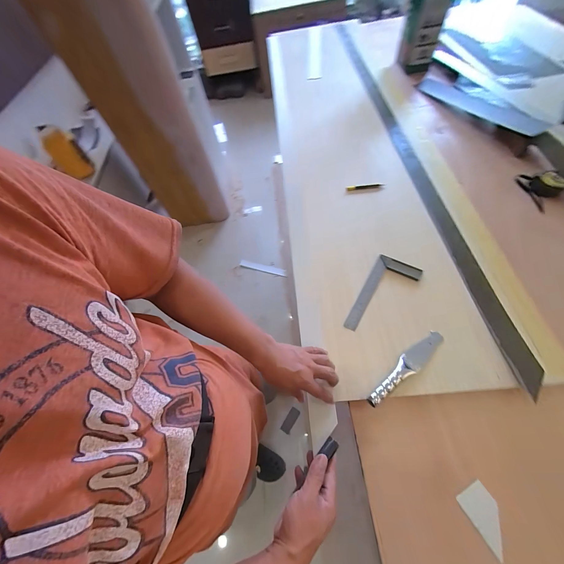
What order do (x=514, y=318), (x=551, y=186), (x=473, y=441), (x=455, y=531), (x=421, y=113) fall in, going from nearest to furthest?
(x=455, y=531) < (x=473, y=441) < (x=514, y=318) < (x=551, y=186) < (x=421, y=113)

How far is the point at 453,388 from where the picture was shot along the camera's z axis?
17.63 inches

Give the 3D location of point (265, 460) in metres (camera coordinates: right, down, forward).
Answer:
(-0.069, 0.739, 1.018)

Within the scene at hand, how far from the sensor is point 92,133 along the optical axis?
1.599 meters

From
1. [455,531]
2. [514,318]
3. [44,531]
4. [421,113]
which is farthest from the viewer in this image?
[421,113]

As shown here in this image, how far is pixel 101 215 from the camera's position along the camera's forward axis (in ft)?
0.806

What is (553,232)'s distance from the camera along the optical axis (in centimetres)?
60.2

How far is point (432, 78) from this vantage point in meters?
1.009

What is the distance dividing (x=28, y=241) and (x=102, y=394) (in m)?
0.120

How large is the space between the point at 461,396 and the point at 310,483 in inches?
13.26

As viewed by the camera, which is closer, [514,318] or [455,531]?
[455,531]

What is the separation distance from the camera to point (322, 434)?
43.3cm

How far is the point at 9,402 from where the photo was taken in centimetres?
13.9

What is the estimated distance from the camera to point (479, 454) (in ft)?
1.418

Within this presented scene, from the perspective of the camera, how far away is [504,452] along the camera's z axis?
0.423 m

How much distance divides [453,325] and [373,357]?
175 millimetres

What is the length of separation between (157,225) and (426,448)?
59.3 cm

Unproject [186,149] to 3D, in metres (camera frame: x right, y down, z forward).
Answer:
(-0.516, -0.715, 1.329)

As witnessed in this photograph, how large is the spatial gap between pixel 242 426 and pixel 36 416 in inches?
9.60

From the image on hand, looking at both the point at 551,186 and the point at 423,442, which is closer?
the point at 423,442

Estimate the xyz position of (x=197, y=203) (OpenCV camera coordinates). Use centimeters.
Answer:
(-57.4, -53.2, 167.3)

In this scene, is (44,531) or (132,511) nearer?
(44,531)

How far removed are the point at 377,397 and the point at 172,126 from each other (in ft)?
4.672
